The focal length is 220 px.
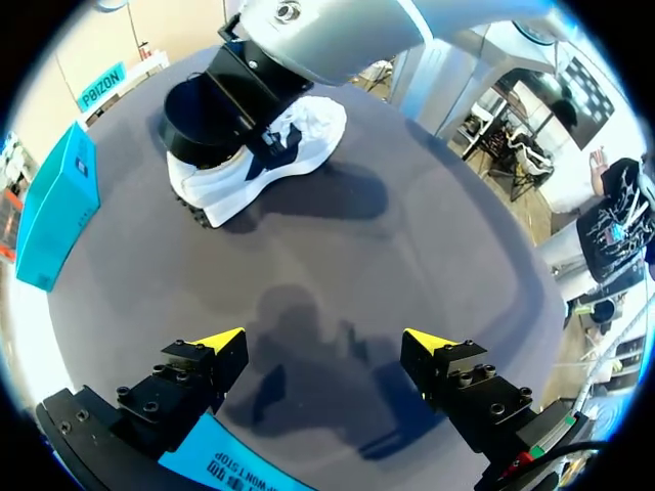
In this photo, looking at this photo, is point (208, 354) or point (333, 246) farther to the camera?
point (333, 246)

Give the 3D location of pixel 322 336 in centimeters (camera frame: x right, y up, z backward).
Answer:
(-0.3, -10.1, -24.2)

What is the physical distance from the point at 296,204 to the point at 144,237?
0.822 ft

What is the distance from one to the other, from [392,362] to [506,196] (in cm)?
212.6

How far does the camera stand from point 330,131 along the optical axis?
0.288 m

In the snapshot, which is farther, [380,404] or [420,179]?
[420,179]

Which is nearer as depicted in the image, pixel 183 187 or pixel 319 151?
pixel 183 187

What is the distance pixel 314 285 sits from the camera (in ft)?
0.856

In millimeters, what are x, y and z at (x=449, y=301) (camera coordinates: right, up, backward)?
(180, -74, -272)

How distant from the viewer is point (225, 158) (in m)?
0.202

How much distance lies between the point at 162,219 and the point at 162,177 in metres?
0.093

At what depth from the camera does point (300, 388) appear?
21.7 centimetres

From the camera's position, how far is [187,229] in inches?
10.43

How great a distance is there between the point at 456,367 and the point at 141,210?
43.1 centimetres

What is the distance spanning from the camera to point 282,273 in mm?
261

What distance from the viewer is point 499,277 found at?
0.972 ft

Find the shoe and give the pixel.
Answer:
(277, 159)

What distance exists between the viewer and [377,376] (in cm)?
23.0
